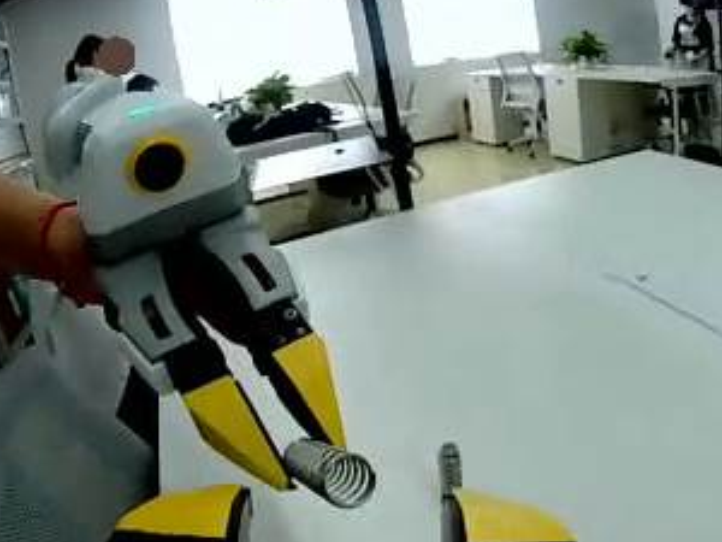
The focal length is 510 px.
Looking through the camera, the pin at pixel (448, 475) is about 1.1ft away.
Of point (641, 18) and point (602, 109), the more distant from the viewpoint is point (641, 18).
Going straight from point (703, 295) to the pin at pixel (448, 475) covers 1.4ft.
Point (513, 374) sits 1.6ft from the camera.
